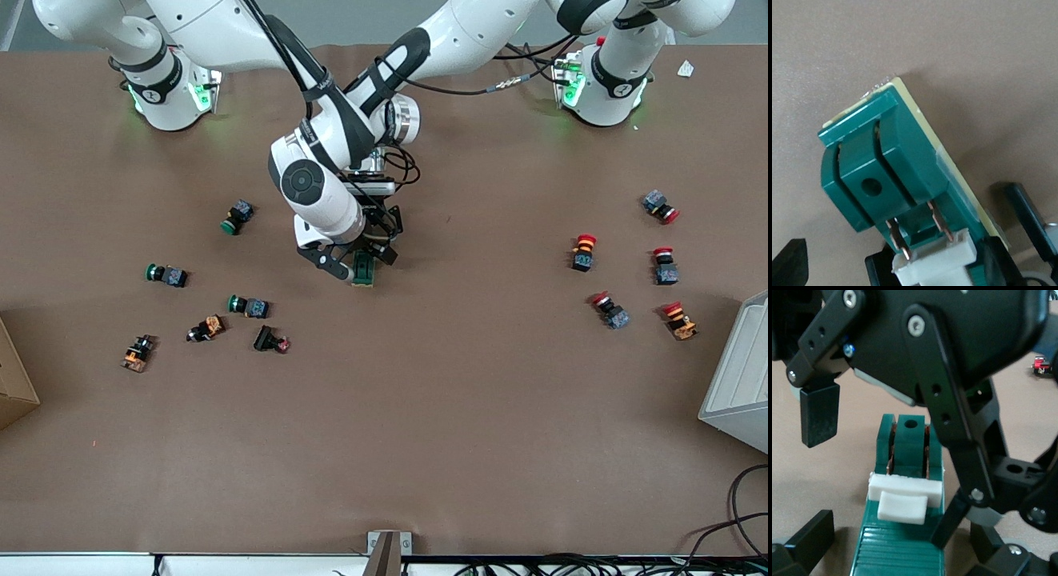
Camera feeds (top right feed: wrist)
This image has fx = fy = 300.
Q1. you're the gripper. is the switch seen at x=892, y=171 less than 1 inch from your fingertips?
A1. No

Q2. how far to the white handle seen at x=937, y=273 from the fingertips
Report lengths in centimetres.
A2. Something like 3.4 centimetres.

